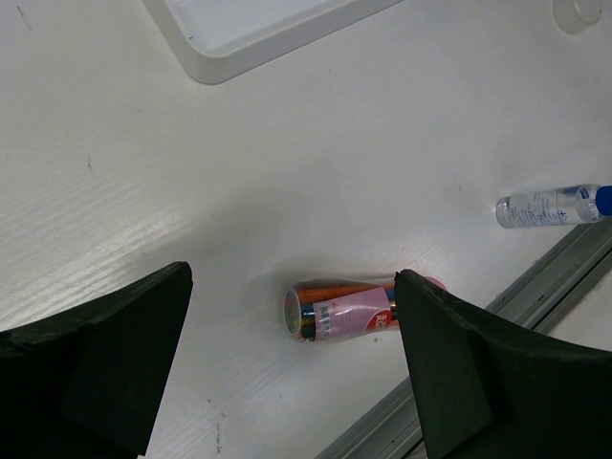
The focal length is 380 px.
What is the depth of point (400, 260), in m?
0.325
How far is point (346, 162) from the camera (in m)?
0.312
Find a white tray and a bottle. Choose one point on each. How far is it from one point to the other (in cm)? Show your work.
White tray: pixel (220, 38), depth ≈ 28.1 cm
Bottle: pixel (577, 205), depth ≈ 29.2 cm
Difference in the image plane ≈ 30.4 cm
Depth difference = 29.2 − 28.1 = 1.1 cm
Distance = √(difference in the image plane² + depth difference²) = √(30.4² + 1.1²) = 30.4 cm
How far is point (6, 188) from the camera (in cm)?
23.2
